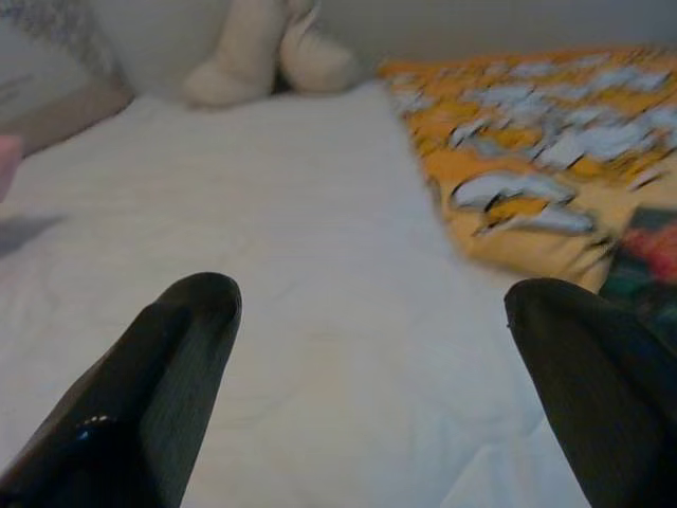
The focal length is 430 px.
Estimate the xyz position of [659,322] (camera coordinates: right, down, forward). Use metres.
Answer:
(0.237, 0.050, 0.319)

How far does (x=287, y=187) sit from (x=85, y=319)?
324mm

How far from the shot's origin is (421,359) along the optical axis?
0.333m

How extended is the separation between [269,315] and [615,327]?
0.340 meters

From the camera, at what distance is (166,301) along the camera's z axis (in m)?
0.083

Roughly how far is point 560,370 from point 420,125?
767mm

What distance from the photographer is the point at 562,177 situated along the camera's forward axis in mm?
547

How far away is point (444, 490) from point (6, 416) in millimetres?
317

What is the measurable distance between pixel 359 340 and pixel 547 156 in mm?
435

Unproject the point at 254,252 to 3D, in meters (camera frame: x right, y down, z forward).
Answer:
(-0.099, -0.003, 0.487)

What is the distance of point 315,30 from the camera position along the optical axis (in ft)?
3.556

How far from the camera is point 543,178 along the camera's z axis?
0.551m

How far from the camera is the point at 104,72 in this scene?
1170mm

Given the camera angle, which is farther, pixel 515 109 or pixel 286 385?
pixel 515 109

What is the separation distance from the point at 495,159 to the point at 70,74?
1019mm

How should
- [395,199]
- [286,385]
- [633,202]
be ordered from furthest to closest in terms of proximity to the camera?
[395,199], [633,202], [286,385]

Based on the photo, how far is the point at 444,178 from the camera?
58.8 cm

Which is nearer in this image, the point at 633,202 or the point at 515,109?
the point at 633,202

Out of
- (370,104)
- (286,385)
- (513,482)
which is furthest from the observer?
(370,104)

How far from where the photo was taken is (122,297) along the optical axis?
1.397 feet

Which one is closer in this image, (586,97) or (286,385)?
(286,385)

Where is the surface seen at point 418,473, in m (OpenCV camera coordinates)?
(0.049, 0.140, 0.274)

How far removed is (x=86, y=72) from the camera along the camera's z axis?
109.3 centimetres
